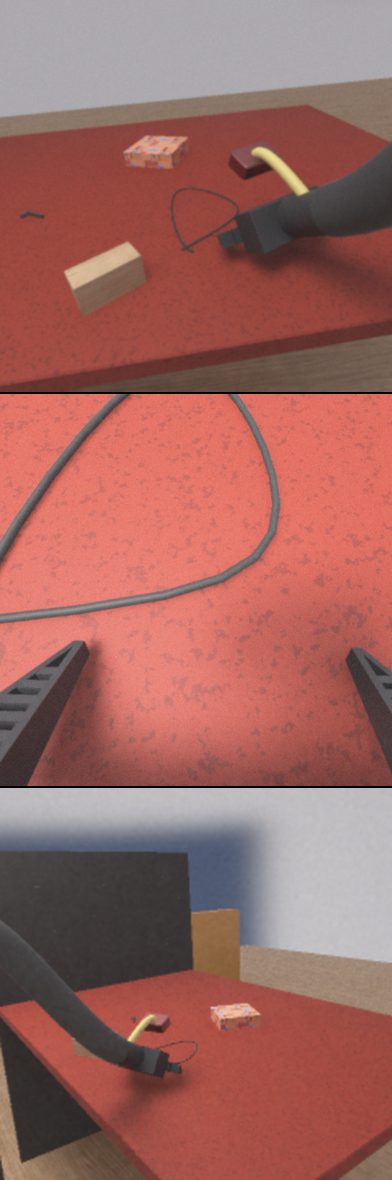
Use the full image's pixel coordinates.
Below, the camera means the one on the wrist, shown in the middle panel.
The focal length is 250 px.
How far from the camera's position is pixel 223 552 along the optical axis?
11.5 cm

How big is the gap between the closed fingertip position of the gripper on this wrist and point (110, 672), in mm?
43

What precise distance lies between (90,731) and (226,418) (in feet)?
0.546

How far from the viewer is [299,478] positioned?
12.4 cm

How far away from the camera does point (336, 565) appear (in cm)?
10.8

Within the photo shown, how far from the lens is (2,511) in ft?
0.431

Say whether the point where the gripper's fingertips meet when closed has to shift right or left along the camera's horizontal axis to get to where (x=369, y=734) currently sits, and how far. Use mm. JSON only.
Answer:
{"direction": "right", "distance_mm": 55}

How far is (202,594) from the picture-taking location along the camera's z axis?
109mm

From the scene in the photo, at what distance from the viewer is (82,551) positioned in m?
0.121

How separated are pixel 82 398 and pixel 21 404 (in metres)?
0.034

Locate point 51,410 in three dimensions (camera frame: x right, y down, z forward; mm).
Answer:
(-82, -103, 152)

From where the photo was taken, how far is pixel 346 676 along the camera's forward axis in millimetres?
93

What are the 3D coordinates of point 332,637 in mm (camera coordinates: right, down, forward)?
(57, 20, 98)

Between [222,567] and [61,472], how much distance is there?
99 millimetres

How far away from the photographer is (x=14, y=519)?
4.90 inches

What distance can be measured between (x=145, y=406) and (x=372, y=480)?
133mm

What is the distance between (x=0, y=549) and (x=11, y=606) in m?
0.027

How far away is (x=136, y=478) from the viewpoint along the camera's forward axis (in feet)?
0.434

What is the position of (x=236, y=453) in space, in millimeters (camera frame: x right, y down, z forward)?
(22, -74, 133)

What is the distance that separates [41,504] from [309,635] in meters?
0.140
